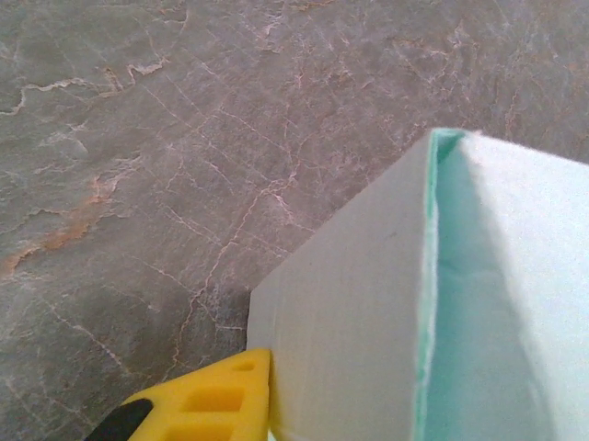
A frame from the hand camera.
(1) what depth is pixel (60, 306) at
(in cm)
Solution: 10.5 cm
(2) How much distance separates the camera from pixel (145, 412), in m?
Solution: 0.060 m
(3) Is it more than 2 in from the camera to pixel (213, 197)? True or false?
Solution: true
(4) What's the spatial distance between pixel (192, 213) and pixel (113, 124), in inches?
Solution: 1.6 in
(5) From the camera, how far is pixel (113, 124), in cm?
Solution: 12.5 cm
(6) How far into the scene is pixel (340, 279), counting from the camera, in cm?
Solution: 6.2 cm
